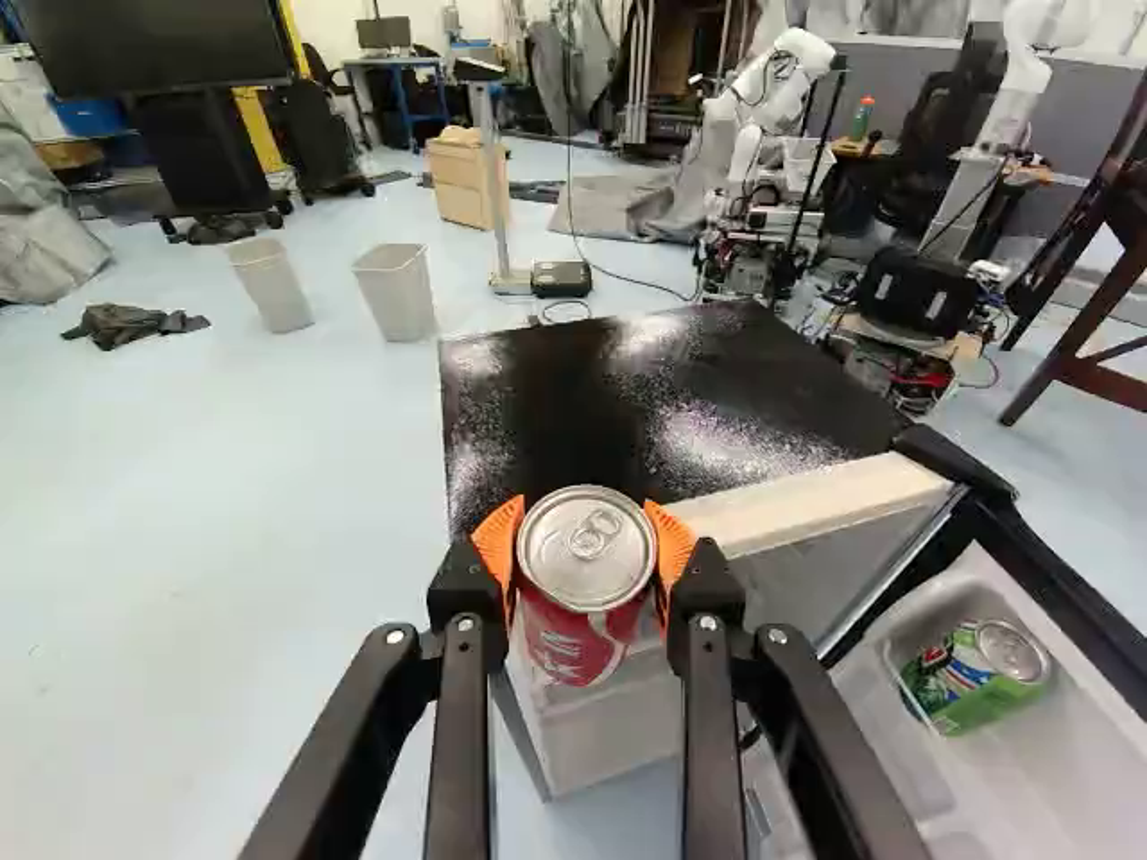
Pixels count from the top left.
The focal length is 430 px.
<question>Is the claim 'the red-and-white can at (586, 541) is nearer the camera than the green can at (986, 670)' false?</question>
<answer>no</answer>
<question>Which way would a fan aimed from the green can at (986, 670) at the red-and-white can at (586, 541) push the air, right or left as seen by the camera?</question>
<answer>left</answer>
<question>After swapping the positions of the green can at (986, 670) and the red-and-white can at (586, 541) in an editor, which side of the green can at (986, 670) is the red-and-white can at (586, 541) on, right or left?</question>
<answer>right</answer>
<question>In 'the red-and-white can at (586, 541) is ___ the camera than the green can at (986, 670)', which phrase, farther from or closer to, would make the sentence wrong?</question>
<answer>farther from</answer>
